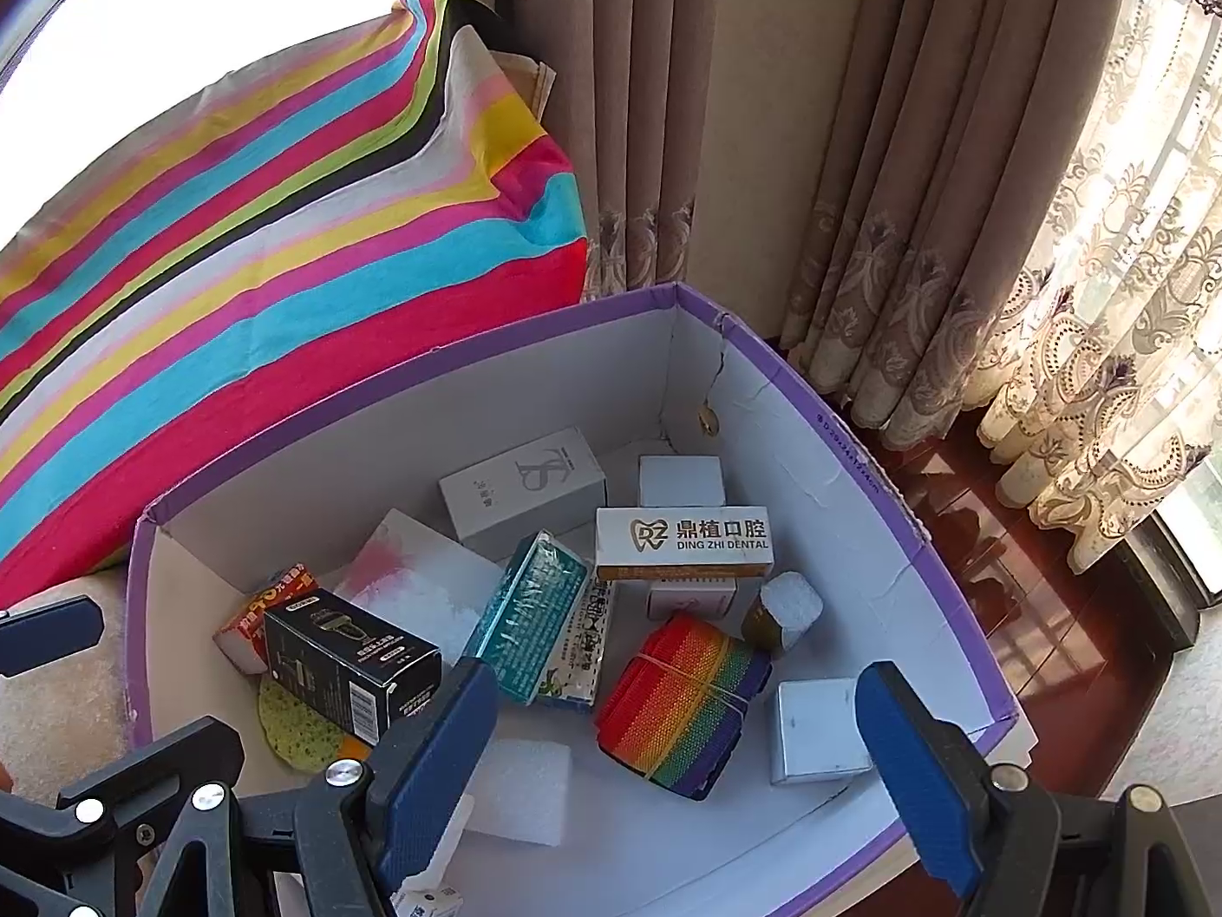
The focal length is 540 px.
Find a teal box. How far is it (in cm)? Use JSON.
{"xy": [517, 633], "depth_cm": 20.8}
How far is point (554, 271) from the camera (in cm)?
25.3
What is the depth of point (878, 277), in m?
0.733
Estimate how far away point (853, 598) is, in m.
0.221
